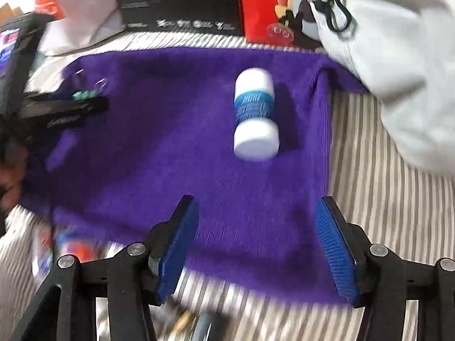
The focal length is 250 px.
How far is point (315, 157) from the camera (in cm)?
18.6
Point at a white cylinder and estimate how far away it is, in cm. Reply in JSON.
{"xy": [256, 133], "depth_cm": 18.9}
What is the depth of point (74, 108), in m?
0.18
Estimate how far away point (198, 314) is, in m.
0.15
